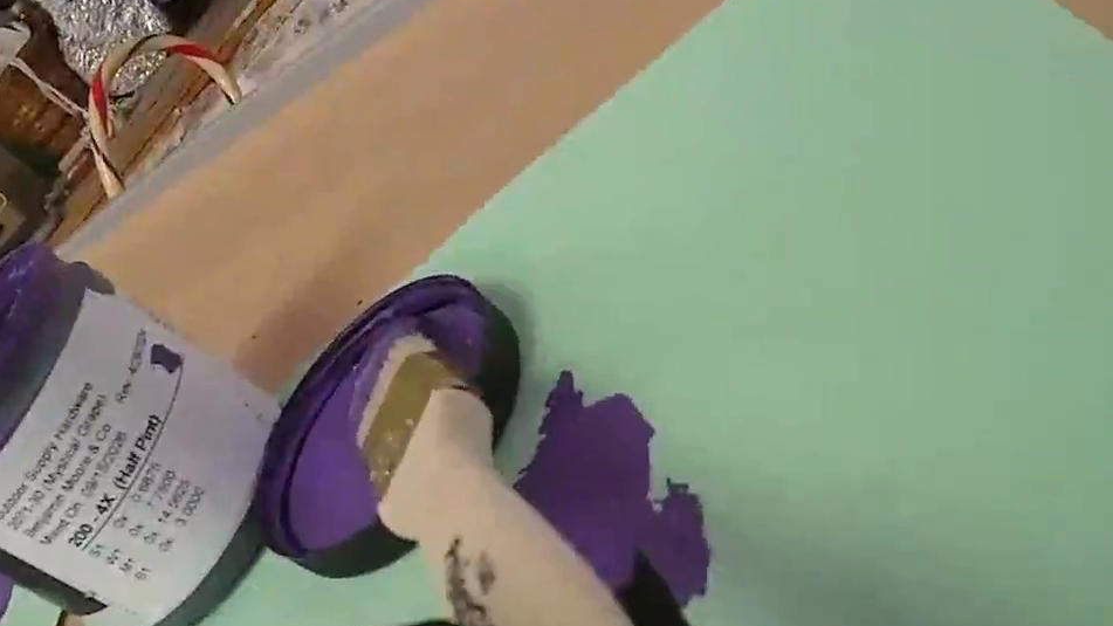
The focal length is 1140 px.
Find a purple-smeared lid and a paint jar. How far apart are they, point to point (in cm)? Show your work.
Purple-smeared lid: pixel (317, 495), depth ≈ 25.3 cm
Paint jar: pixel (57, 439), depth ≈ 23.5 cm
Gap in the image plane ≈ 5.4 cm
Depth gap = 25.3 − 23.5 = 1.8 cm
Straight-line distance = √(gap in the image plane² + depth gap²) = √(5.4² + 1.8²) = 5.7 cm
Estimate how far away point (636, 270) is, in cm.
23.1
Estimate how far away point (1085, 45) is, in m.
0.182
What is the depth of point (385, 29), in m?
0.422
